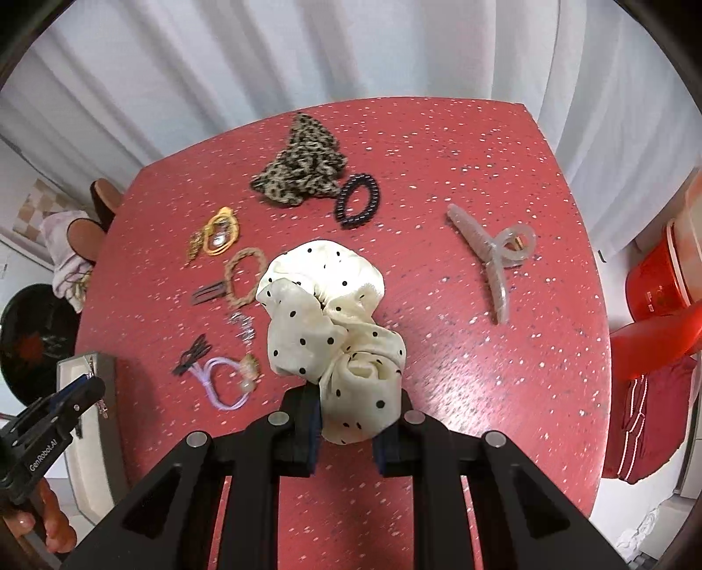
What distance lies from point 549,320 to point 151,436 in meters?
0.42

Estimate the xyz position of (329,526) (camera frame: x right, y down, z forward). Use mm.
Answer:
(-11, 187, 166)

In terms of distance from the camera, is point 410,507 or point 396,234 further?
point 396,234

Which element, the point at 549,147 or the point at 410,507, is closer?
the point at 410,507

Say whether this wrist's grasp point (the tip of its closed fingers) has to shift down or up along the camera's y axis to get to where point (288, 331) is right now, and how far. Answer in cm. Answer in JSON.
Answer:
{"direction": "up", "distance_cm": 2.5}

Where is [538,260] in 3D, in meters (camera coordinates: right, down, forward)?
(0.177, -0.037, 0.199)

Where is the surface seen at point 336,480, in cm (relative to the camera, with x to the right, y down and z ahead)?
(-0.6, 14.2, 18.0)

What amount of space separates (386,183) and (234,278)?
18.2 cm

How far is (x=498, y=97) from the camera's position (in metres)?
0.28

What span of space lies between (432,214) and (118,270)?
0.47 m

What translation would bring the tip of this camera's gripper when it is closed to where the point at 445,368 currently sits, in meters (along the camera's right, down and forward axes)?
(0.076, 0.015, 0.062)

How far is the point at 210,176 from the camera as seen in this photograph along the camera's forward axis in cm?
33.5

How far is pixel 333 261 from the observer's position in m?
0.12

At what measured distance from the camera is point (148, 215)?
0.35 m

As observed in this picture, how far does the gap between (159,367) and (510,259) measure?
36.1 centimetres

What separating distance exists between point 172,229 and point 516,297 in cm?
41.6

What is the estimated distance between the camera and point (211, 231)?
0.931 ft

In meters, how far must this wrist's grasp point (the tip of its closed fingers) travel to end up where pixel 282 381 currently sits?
0.10

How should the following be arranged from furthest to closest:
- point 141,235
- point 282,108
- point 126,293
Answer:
point 282,108, point 141,235, point 126,293

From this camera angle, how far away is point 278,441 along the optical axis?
7.1cm

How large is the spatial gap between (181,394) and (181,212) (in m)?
0.25

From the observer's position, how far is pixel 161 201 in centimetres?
35.4

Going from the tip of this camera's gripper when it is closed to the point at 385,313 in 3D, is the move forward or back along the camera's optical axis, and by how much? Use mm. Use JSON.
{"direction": "forward", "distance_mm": 85}

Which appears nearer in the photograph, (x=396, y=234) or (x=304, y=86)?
(x=396, y=234)

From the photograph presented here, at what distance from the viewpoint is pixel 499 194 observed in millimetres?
227

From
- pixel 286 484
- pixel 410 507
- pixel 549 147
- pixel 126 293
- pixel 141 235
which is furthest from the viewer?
pixel 141 235

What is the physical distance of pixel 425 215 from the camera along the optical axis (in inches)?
9.25
